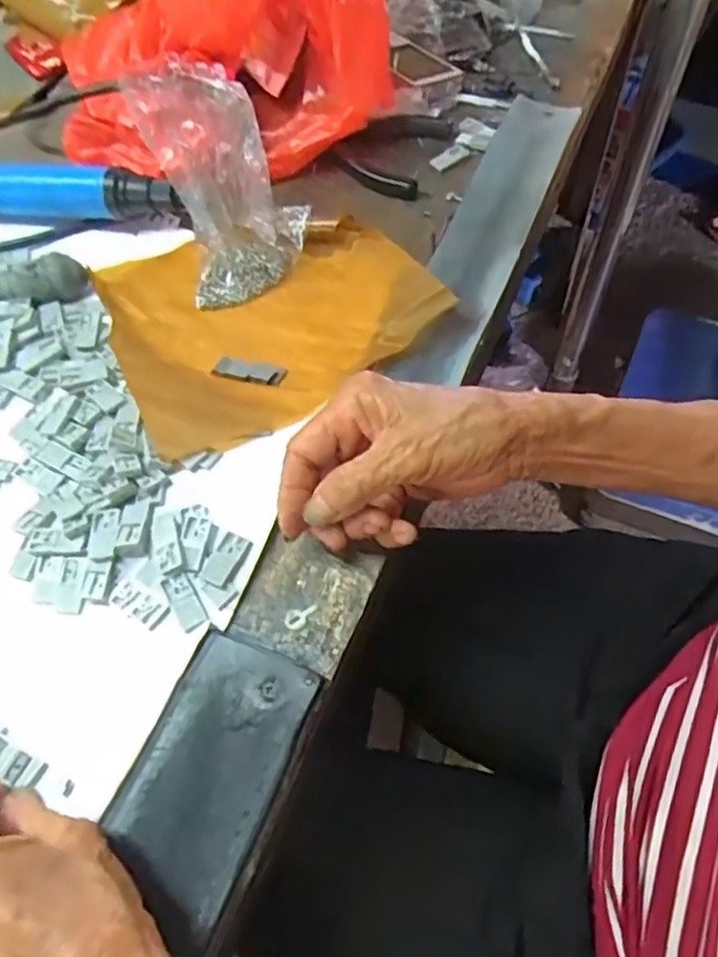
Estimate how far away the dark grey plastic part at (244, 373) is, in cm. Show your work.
Endpoints: (214, 366), (284, 377)
Actual size ≈ 4.3 cm
Apparent size = √((284 − 214)² + (377 − 366)²) = 71 px
Focal length ≈ 650 px
Depth = focal length × actual size / apparent size = 650 × 4.3 / 71 = 39.4 cm
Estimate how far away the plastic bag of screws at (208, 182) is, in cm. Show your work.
Endpoints: (170, 59), (252, 300)
Actual size ≈ 16.3 cm
Apparent size = √((252 − 170)² + (300 − 59)²) = 255 px
Depth = focal length × actual size / apparent size = 650 × 16.3 / 255 = 41.5 cm
